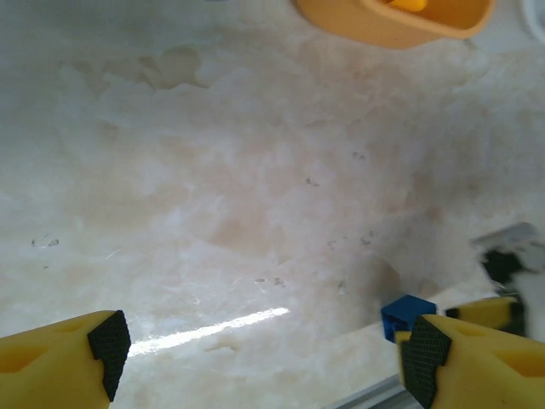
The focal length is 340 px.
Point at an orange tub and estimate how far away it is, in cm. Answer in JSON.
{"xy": [383, 20], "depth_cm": 21.8}
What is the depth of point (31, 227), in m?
0.18
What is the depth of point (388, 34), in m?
0.25
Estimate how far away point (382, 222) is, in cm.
30.5
